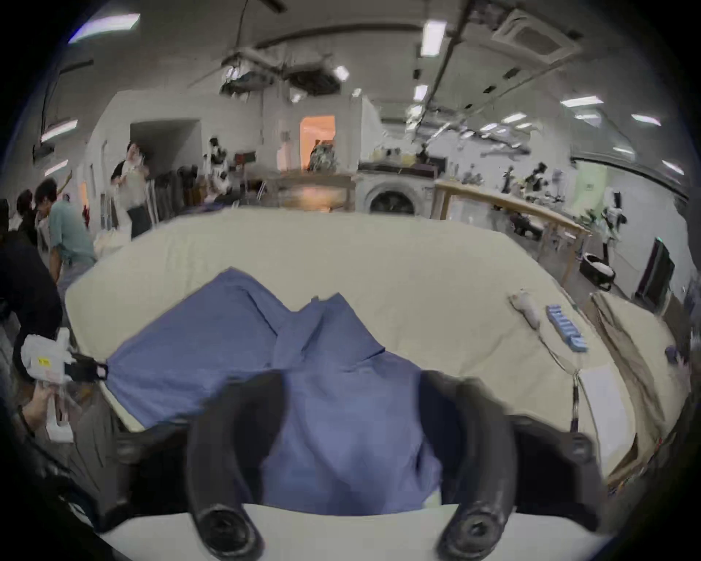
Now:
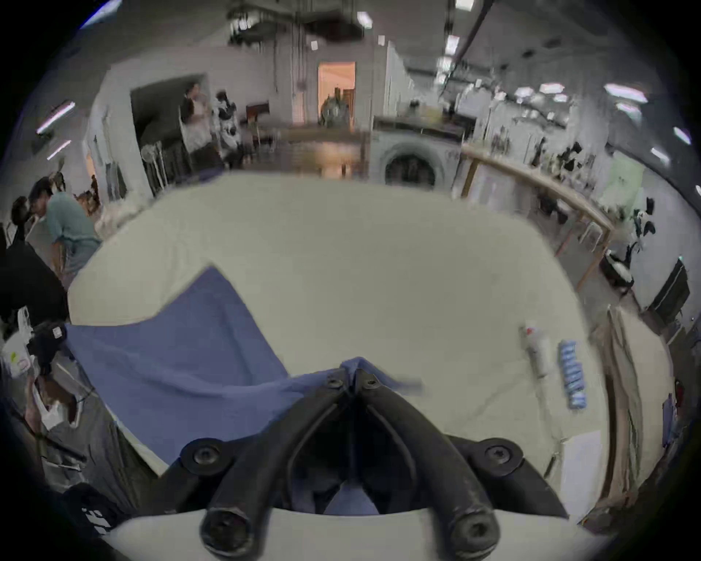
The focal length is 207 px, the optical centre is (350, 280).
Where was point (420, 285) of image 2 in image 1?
[415, 275]
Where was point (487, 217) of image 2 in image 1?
[463, 232]
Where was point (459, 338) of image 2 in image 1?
[456, 306]
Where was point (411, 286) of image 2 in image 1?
[409, 276]
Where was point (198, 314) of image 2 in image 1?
[220, 303]
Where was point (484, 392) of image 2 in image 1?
[488, 340]
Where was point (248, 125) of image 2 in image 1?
[236, 172]
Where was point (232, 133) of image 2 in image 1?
[223, 177]
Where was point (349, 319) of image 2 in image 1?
[363, 298]
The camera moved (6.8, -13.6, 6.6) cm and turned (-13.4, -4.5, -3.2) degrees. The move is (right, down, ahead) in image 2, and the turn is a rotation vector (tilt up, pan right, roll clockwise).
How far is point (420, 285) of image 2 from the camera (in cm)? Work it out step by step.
Same point in image 1: (415, 275)
Lens distortion: small
Without the rotation = (415, 275) rotated by (13.4, 4.5, 3.2) degrees = (437, 229)
Parallax in y = 229 - 285 = -56 px
Pixels from centre = 229 - 280 = -51 px
Depth = (focal length · move down - pixels from centre · move ahead) / parallax = (207 · (-13.6) - (-51) · 6.6) / (-56) = (-2815.2 - (-336.6)) / (-56) = -2478.6 / (-56) = 44.3 cm
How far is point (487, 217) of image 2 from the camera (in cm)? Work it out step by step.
Same point in image 1: (463, 232)
Lens distortion: too large to triangulate
Depth ≈ 71.5 cm
